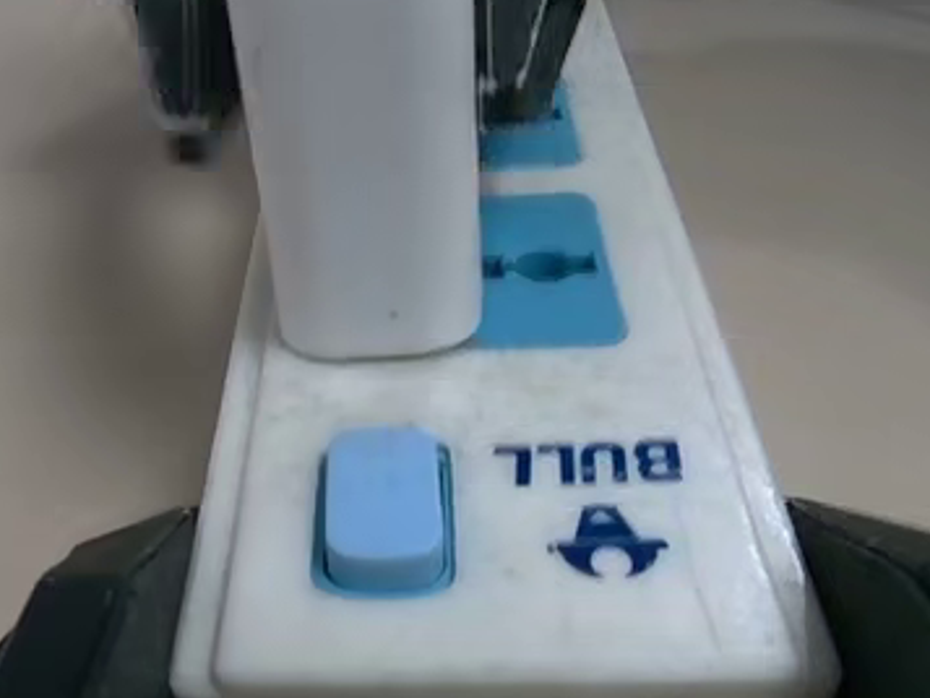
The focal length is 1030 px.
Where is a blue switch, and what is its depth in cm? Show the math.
Pixel: (381, 511)
Edges: (319, 510), (449, 510)
Apparent size = 449 - 319 = 130 px
Actual size ≈ 1.2 cm
Depth = focal length × actual size / apparent size = 1030 × 1.2 / 130 = 9.5 cm
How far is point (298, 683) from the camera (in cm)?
8.4
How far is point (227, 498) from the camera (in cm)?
9.9
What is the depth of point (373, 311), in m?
0.106
